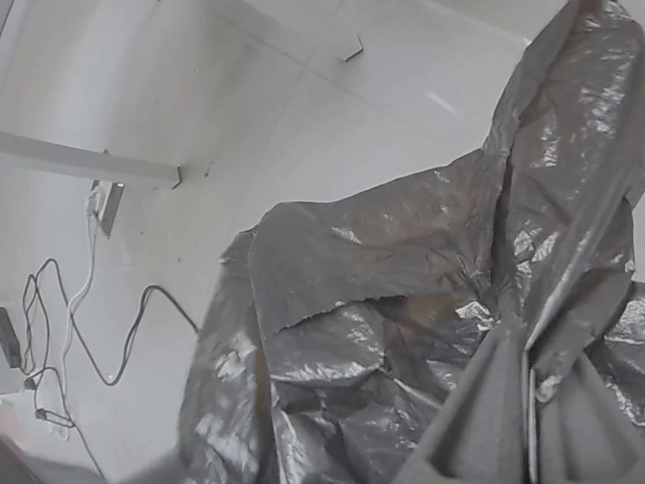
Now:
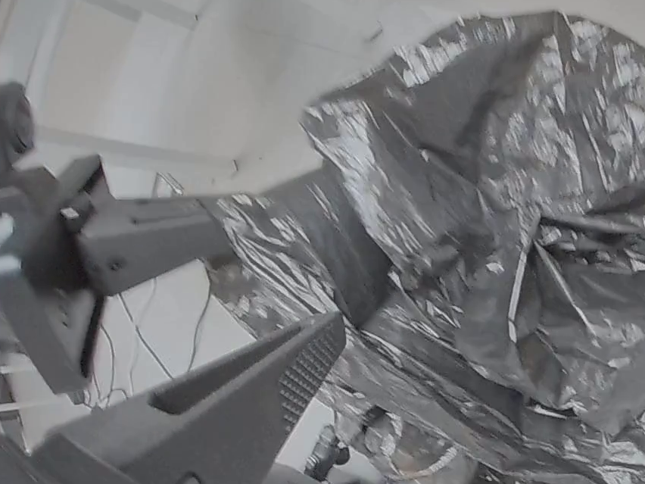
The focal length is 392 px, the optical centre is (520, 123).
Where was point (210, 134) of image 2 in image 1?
[159, 131]
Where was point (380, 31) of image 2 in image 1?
[360, 52]
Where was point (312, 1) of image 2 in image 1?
[274, 11]
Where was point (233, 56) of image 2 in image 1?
[194, 44]
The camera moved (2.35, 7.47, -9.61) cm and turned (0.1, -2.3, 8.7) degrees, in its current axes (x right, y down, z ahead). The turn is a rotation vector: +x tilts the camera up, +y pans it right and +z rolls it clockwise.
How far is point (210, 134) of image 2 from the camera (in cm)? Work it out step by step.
In image 1: (159, 131)
Lens distortion: too large to triangulate
Depth by eye: about 58.2 cm
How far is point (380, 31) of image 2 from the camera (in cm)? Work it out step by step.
In image 1: (360, 52)
Lens distortion: too large to triangulate
Depth by eye: about 51.8 cm
